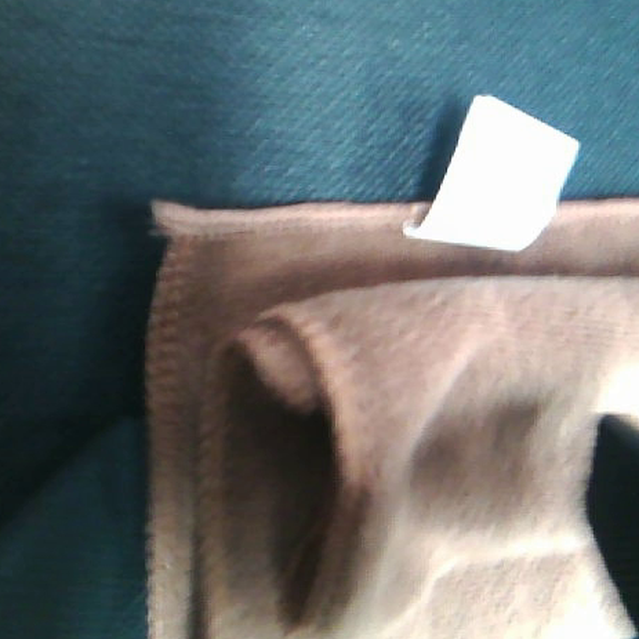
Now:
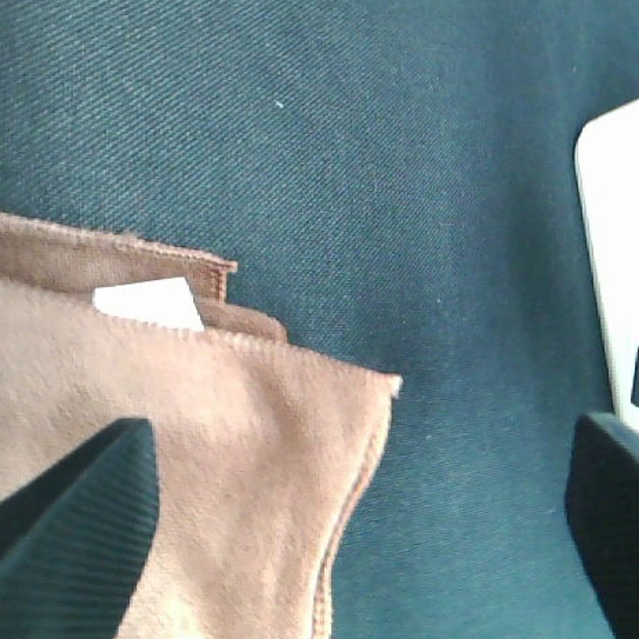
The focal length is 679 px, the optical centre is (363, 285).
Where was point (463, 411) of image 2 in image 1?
out of view
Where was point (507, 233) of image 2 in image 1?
out of view
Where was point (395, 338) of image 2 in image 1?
out of view
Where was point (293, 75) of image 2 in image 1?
out of view
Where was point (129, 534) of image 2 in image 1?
on the gripper
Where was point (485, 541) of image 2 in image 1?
out of view
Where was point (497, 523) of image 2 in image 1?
out of view
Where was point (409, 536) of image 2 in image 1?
out of view
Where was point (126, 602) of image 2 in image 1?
on the gripper
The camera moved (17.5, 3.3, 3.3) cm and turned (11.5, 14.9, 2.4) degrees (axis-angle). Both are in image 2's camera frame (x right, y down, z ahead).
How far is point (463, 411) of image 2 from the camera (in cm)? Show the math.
In image 1: out of view, so can't triangulate
Estimated depth ≈ 31.1 cm
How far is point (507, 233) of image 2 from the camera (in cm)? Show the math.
In image 1: out of view, so can't triangulate
Estimated depth ≈ 35.2 cm
